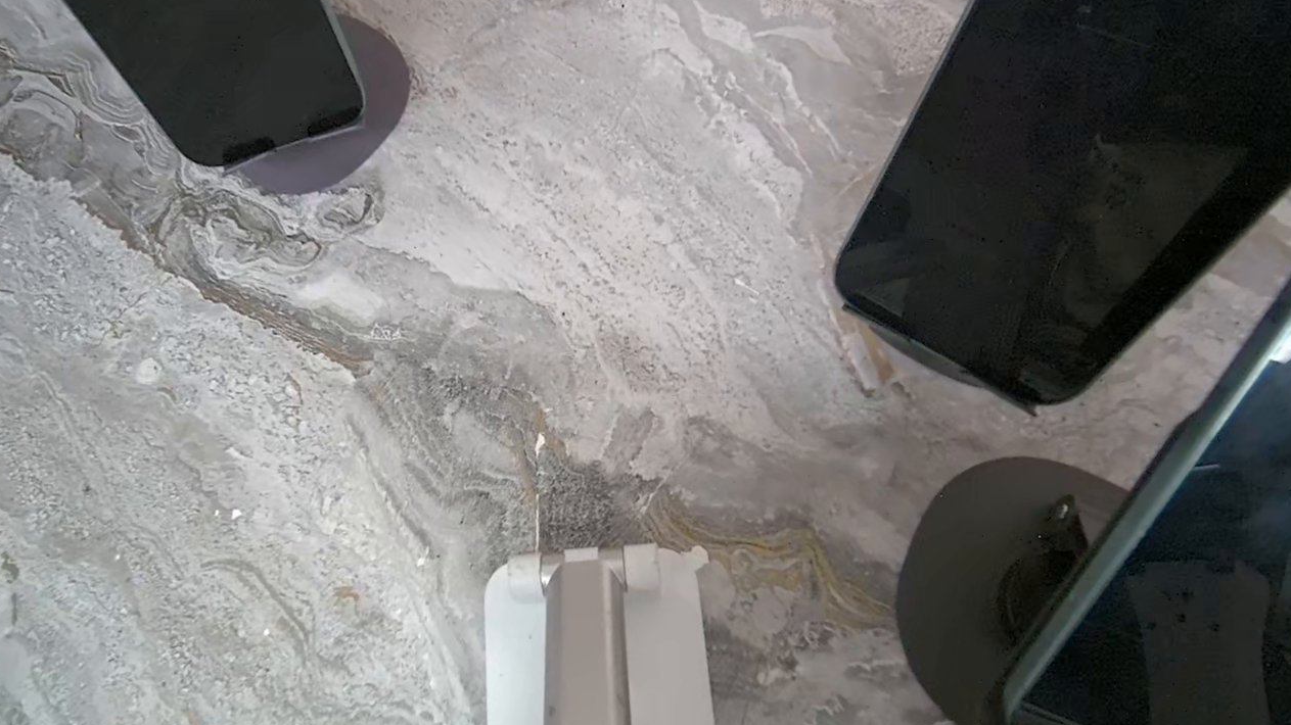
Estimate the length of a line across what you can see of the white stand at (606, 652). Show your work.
True size ≈ 6.8 cm
Opposite edges: (485, 658), (704, 648)
Apparent size = √((704 − 485)² + (658 − 648)²) = 219 px
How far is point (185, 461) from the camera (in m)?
0.255
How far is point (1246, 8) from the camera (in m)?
0.126
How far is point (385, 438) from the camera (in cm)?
24.5
